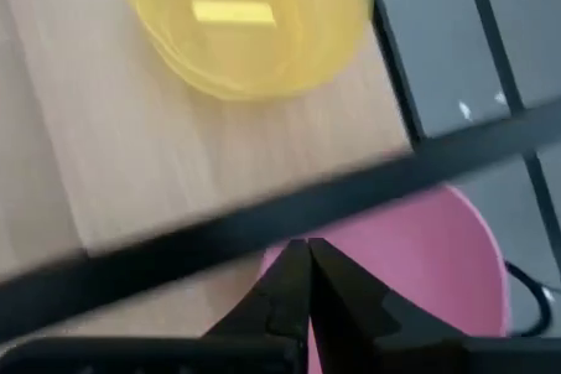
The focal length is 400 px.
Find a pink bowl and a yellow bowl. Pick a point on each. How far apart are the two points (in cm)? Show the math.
Pink bowl: at (419, 240), depth ≈ 24.6 cm
Yellow bowl: at (256, 22), depth ≈ 22.2 cm
Difference across the image ≈ 15.9 cm
Depth difference = 24.6 − 22.2 = 2.4 cm
Distance = √(difference across the image² + depth difference²) = √(15.9² + 2.4²) = 16.1 cm
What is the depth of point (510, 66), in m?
1.456
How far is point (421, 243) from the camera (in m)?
0.245
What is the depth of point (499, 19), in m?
1.460
